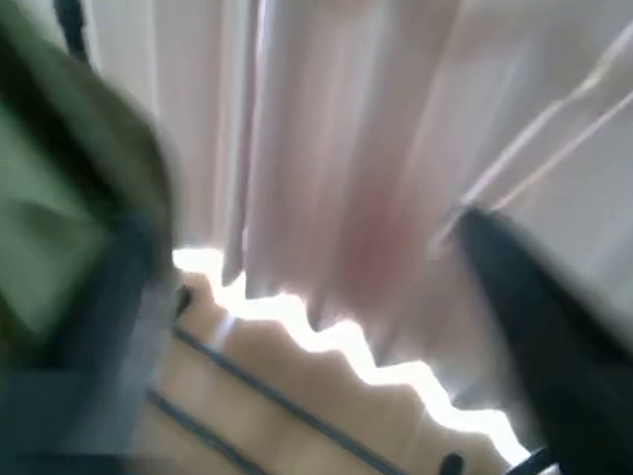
Q: Is the separation between point (480, 130) and the camera under 30 centimeters? (Y/N)
A: N.
Q: Is the distance from the camera to point (632, 189) greater than the distance to point (151, 65)? (Y/N)
A: N.
Q: What's the camera depth reading for point (481, 389)? Use cm.
A: 110.2 centimeters.
Q: farther from camera: point (178, 17) or point (281, 448)?
A: Point (281, 448).
Q: Tell me how far into the scene point (273, 70) sits, measured from the camera. Use cm.
A: 73.3 centimeters.
